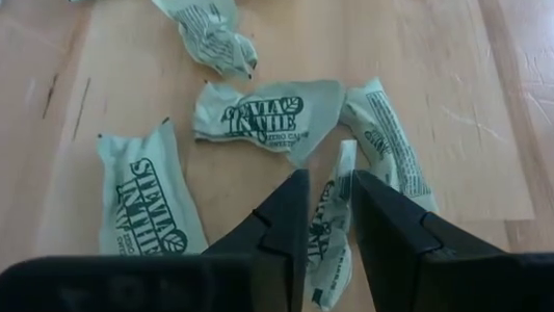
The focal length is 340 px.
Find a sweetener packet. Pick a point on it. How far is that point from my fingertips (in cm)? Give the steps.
Where the fingertips would meet: pixel (338, 188), depth ≈ 10.9 cm
Sweetener packet: pixel (283, 117), depth ≈ 11.9 cm
Forward = object depth − fingertip depth = 11.9 − 10.9 = 1.0 cm
Right of the fingertips ≈ -1.8 cm
Down from the fingertips ≈ -2.3 cm
Distance = √(forward² + right² + down²) = √(1.0² + (-1.8)² + (-2.3)²) = 3.1 cm
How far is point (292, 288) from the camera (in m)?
0.068
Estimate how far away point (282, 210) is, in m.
0.077
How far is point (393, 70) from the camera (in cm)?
14.3
